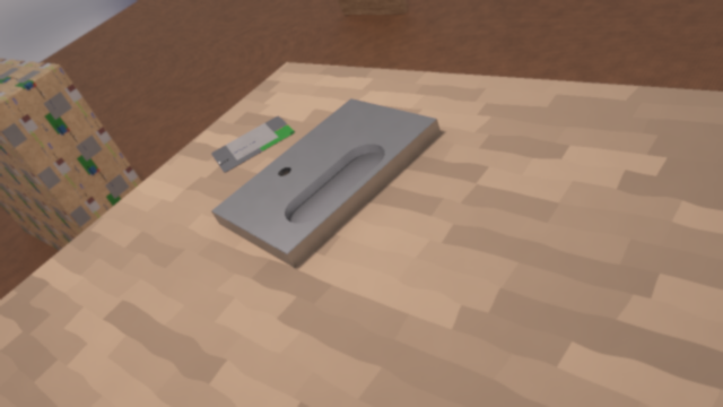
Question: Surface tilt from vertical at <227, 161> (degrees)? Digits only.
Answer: 90

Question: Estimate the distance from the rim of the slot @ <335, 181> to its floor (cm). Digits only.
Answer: 1.0

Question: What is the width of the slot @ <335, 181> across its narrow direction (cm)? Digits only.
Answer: 4.2

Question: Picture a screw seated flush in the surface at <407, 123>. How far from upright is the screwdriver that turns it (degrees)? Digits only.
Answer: 0

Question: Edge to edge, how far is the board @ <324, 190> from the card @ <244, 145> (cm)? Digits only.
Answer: 4.2

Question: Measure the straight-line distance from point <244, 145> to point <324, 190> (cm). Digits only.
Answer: 16.2

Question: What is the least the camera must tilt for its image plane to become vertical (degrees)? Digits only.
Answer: 37

